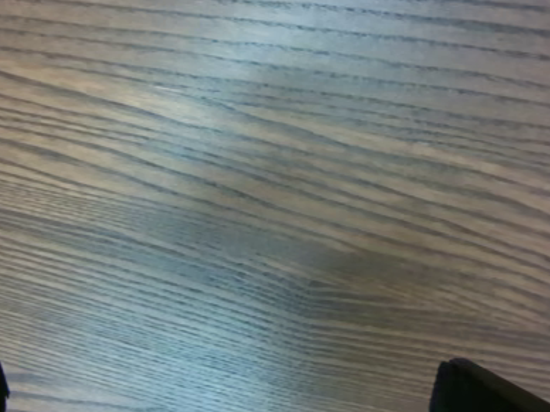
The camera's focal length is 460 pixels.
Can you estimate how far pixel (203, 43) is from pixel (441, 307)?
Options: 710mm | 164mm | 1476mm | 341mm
164mm
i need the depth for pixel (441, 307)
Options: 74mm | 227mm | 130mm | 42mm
227mm
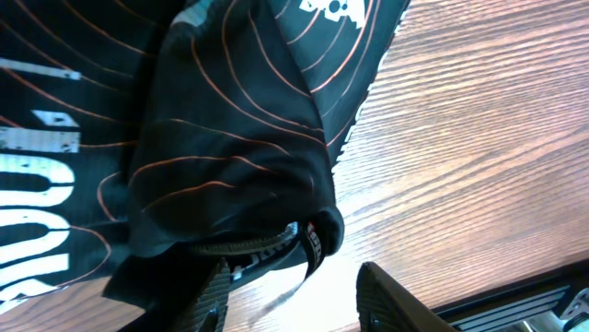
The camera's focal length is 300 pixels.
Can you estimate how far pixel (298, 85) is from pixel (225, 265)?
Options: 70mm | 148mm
70mm
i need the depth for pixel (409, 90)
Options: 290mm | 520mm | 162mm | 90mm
162mm
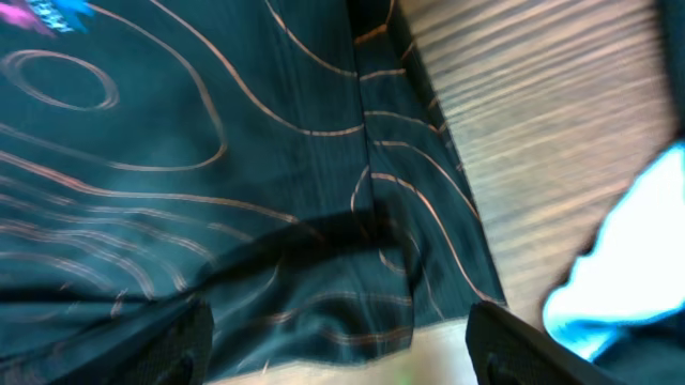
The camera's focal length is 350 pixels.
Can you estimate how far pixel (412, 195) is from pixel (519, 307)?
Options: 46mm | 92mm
92mm
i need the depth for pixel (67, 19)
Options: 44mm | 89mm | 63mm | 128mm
89mm
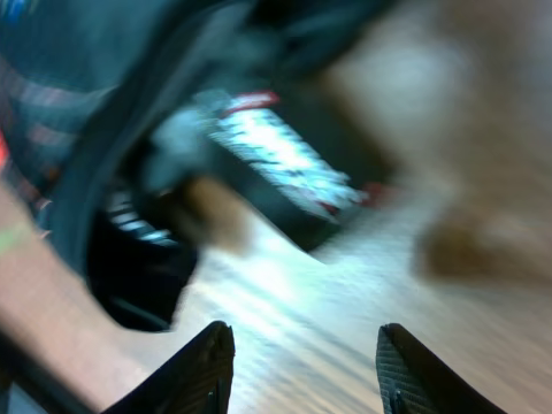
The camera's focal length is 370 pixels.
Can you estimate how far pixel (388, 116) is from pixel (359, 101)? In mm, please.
8mm
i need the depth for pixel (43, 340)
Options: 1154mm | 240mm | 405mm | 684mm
240mm
